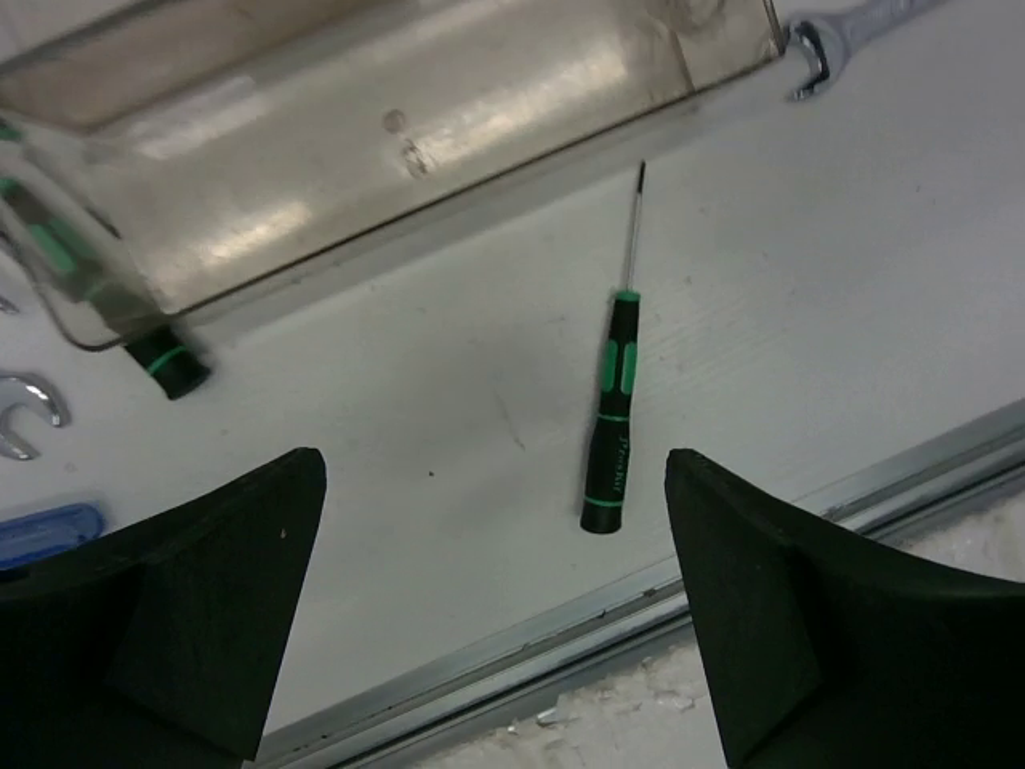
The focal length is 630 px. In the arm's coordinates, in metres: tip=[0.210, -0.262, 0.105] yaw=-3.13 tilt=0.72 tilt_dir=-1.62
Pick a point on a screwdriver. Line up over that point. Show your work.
Screwdriver: pixel (610, 439)
Going straight down, the gripper lands at: (489, 390)
Error right in the image ≈ 0.048 m
Error up in the image ≈ -0.020 m
Image right, in the arm's axes = (cos(yaw), sin(yaw)) = (cos(-3.13), sin(-3.13)) = (-1.000, -0.012)
Image up, in the arm's axes = (-sin(yaw), cos(yaw)) = (0.012, -1.000)
Move = error right · image right + error up · image up = 0.048 · (-1.000, -0.012) + (-0.020) · (0.012, -1.000) = (-0.048, 0.019) m
New position = tip + move = (0.210, -0.262) + (-0.048, 0.019) = (0.162, -0.243) m
Length of the move = √((-0.048)² + 0.019²) = 0.052 m
Lined up before moving (within 0.02 m)? 0.052 ≥ 0.02, so no
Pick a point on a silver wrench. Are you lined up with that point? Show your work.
Silver wrench: pixel (26, 391)
Going straight down, the gripper lands at: (489, 390)
Error right in the image ≈ -0.182 m
Error up in the image ≈ 0.002 m
Image right, in the arm's axes = (cos(yaw), sin(yaw)) = (cos(-3.13), sin(-3.13)) = (-1.000, -0.012)
Image up, in the arm's axes = (-sin(yaw), cos(yaw)) = (0.012, -1.000)
Move = error right · image right + error up · image up = -0.182 · (-1.000, -0.012) + 0.002 · (0.012, -1.000) = (0.182, 0.000) m
New position = tip + move = (0.210, -0.262) + (0.182, 0.000) = (0.392, -0.262) m
Length of the move = √(0.182² + 0.000²) = 0.182 m
Lined up (within 0.02 m)? 0.182 ≥ 0.02, so no
